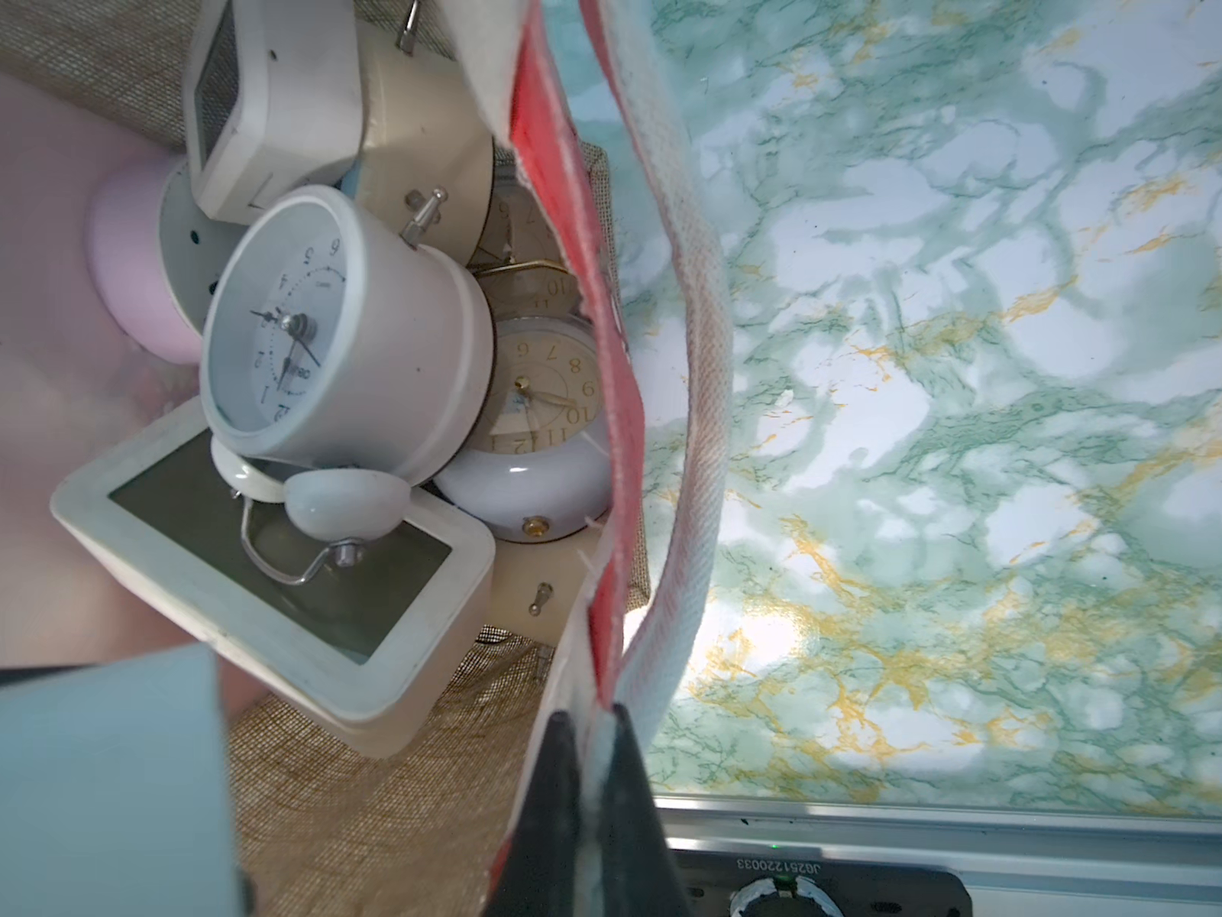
- Reading the photo row by row from the bottom, which of the flat screen clock @ (279, 555) or the smooth white twin-bell clock @ (341, 332) would you reach first?
- The flat screen clock
- With scissors working up from the picture's bottom, which of the flat screen clock @ (279, 555) or the smooth white twin-bell clock @ (341, 332) do they reach first?
- The flat screen clock
